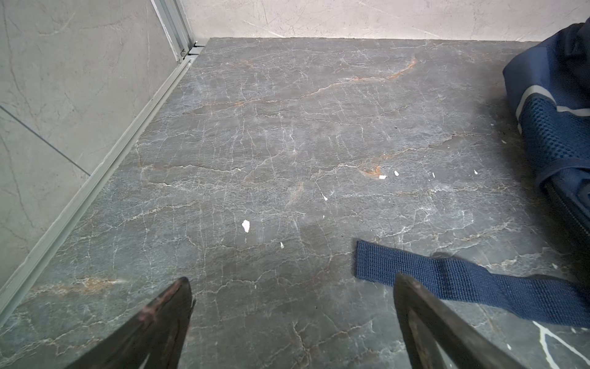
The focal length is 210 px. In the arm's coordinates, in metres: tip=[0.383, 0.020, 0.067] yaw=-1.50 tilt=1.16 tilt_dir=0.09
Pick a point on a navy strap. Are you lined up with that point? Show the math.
Navy strap: at (379, 259)
Going straight down, the gripper lands at: (296, 314)
Gap right in the picture ≈ 0.062 m
Gap up in the picture ≈ 0.031 m
Picture right, in the arm's axes = (cos(yaw), sin(yaw)) = (cos(-1.50), sin(-1.50)) = (0.071, -0.997)
Picture up, in the arm's axes = (-sin(yaw), cos(yaw)) = (0.997, 0.071)
Move = gap right × picture right + gap up × picture up = 0.062 × (0.071, -0.997) + 0.031 × (0.997, 0.071) = (0.035, -0.060) m
New position = tip + move = (0.383, 0.020) + (0.035, -0.060) = (0.418, -0.040) m
Length of the move = √(0.035² + (-0.060)²) = 0.069 m
Lined up (within 0.02 m)? 0.069 ≥ 0.02, so no
